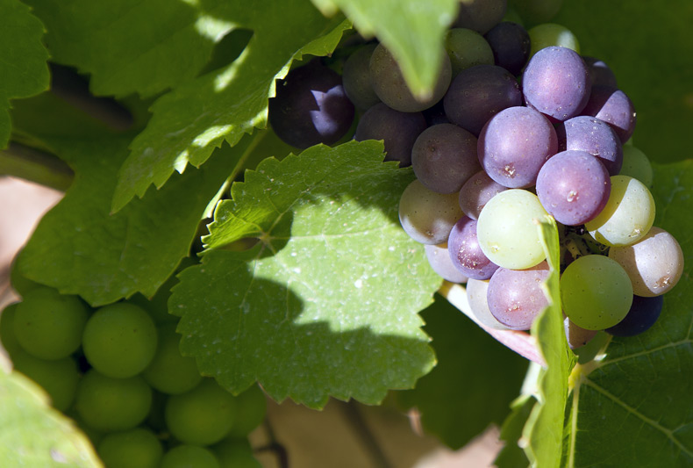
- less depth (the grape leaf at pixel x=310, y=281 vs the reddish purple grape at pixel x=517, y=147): The reddish purple grape.
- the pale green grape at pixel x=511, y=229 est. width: 1.3 cm.
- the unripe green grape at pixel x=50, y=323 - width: 1.4 cm.
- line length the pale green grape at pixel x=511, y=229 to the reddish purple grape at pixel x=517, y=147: 1.4 cm.
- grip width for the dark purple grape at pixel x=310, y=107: 1.6 cm.
